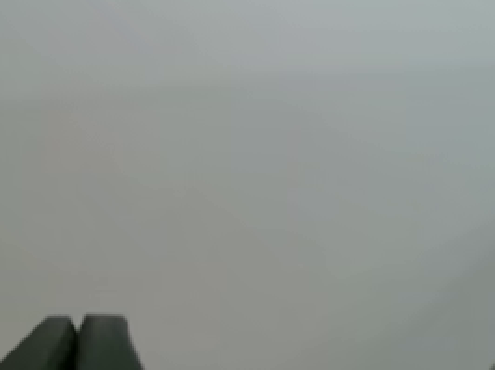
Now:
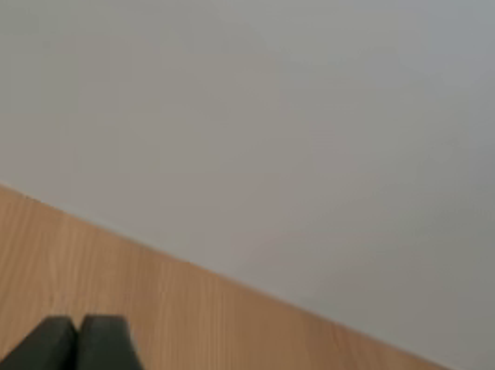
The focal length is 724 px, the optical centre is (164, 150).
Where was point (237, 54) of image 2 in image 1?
[18, 329]
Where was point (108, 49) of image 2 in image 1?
out of view
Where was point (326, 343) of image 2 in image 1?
out of view
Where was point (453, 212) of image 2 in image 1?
out of view
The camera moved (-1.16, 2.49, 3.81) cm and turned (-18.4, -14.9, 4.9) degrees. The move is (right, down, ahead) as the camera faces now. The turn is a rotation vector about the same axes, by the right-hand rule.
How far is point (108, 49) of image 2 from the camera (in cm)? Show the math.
Match in image 1: out of view, so can't triangulate
Depth ~ 48.9 cm
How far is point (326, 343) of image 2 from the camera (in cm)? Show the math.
Match in image 1: out of view, so can't triangulate
Depth ~ 56.7 cm
